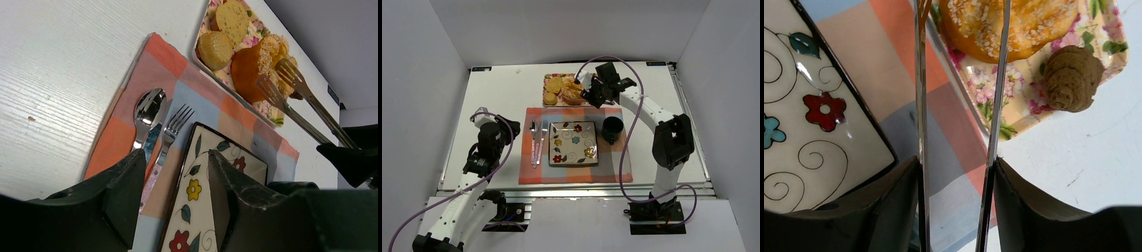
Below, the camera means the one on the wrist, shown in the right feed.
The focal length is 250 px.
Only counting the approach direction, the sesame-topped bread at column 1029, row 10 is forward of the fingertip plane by 12.1 centimetres.
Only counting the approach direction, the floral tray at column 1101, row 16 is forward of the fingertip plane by 22.7 centimetres.
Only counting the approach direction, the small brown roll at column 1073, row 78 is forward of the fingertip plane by 11.3 centimetres.
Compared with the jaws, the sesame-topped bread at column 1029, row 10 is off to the right.
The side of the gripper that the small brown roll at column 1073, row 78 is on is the right.
